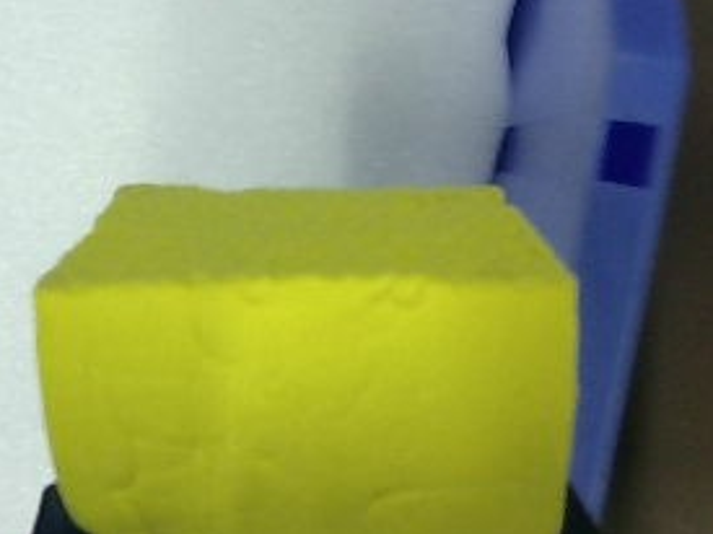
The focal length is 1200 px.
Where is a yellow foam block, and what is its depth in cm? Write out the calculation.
Location: (309, 392)
Opposite edges: (55, 461), (566, 461)
Apparent span = 566 - 55 = 511 px
Actual span ≈ 5.7 cm
Depth = focal length * actual span / apparent span = 1200 * 5.7 / 511 = 13.4 cm
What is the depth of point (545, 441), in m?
0.134
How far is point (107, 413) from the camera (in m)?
0.136
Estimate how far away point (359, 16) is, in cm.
31.6
